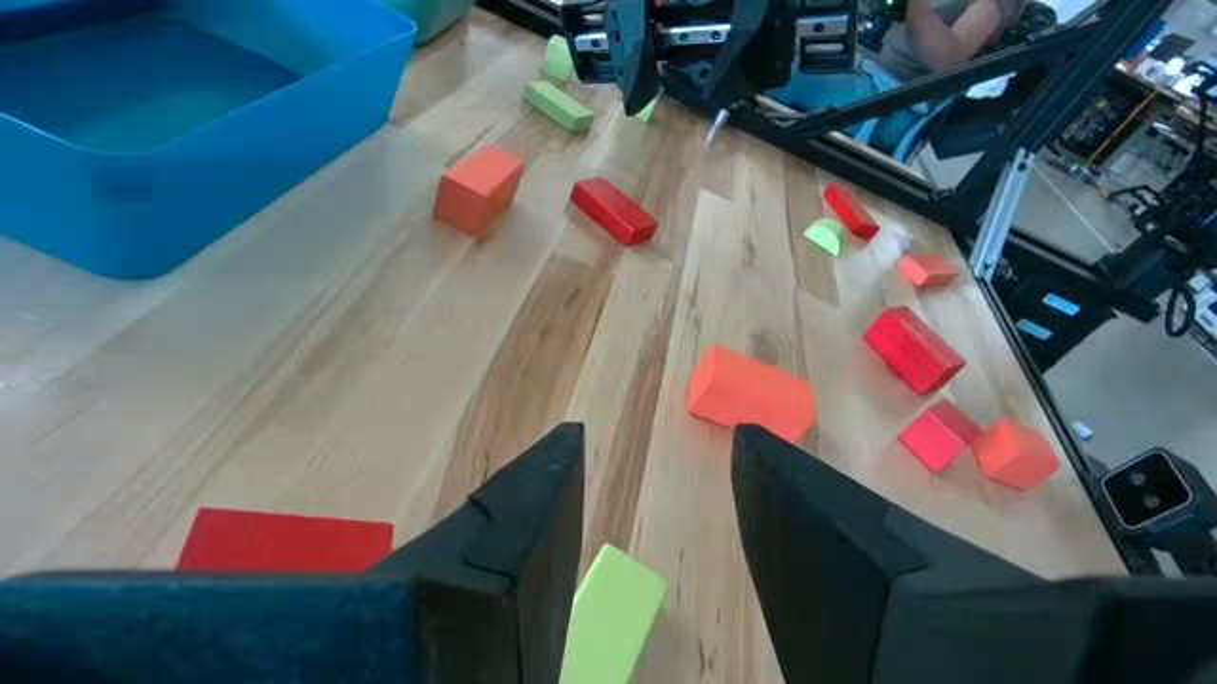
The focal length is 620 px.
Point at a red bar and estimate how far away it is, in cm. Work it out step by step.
Location: (598, 198)
Opposite edges: (579, 182), (648, 239)
Apparent span = sqrt((648 - 579)^2 + (239 - 182)^2) = 89 px
Real span: about 6.4 cm
Depth = focal length * real span / apparent span = 620 * 6.4 / 89 = 44.6 cm
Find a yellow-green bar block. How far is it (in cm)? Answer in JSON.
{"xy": [826, 234], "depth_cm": 56.4}
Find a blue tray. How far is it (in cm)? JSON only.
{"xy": [183, 103], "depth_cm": 36.0}
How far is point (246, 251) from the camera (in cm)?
29.8
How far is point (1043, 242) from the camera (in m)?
0.776
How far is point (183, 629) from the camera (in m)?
0.035
